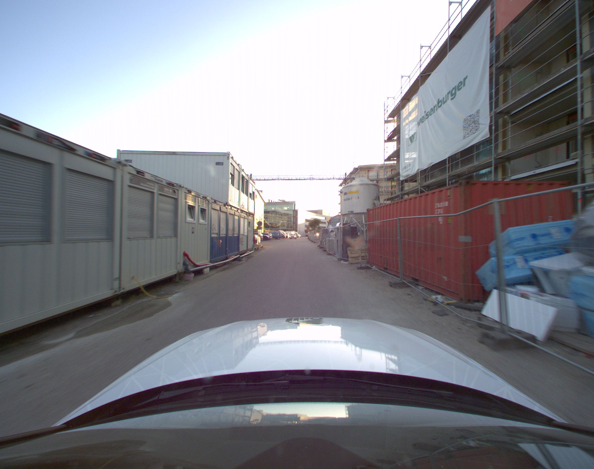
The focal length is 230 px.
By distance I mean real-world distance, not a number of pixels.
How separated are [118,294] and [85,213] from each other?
177 cm

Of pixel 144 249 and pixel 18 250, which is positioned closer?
pixel 18 250

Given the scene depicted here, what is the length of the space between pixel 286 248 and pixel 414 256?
788 inches

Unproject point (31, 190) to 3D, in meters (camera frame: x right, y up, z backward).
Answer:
(-3.81, 0.63, -3.36)

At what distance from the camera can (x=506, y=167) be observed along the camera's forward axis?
10.4 m

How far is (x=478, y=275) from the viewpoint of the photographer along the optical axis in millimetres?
4404

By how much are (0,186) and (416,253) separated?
819 cm

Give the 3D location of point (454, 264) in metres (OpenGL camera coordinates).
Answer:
(3.51, -0.66, -5.03)

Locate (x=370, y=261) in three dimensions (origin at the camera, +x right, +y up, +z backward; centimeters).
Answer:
(328, -116, -1014)

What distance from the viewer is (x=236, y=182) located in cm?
1399

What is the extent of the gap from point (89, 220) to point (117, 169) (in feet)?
3.95

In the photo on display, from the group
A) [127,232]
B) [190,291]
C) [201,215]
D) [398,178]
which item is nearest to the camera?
[127,232]

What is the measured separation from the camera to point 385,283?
7.25 metres

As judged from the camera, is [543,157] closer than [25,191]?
No

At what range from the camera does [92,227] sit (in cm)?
430

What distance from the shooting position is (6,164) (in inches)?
120

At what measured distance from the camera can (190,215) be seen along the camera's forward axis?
318 inches

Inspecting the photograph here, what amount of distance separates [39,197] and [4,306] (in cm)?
153

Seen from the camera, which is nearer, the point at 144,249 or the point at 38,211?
the point at 38,211

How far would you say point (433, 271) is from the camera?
5.78m

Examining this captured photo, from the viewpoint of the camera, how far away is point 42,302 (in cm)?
352

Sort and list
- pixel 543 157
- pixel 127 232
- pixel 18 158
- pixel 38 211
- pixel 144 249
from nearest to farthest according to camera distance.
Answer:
pixel 18 158
pixel 38 211
pixel 127 232
pixel 144 249
pixel 543 157

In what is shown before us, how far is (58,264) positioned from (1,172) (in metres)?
1.43
